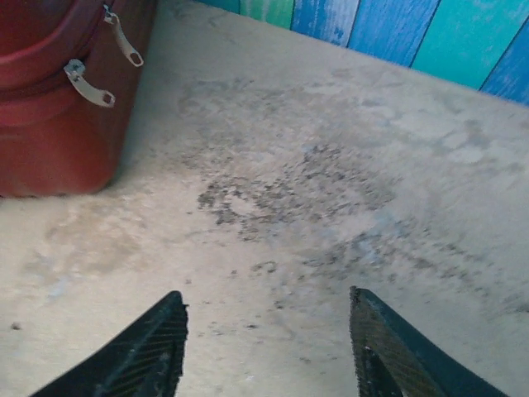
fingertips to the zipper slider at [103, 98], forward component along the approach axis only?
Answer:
About 163 millimetres, forward only.
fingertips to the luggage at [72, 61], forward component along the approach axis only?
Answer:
About 155 millimetres, forward only.
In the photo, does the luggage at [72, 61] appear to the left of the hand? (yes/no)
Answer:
Yes
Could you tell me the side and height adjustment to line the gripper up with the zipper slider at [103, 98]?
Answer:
Roughly 118 millimetres to the left and 29 millimetres up.
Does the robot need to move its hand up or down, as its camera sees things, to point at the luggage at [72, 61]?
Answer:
Up, toward the luggage at [72, 61].
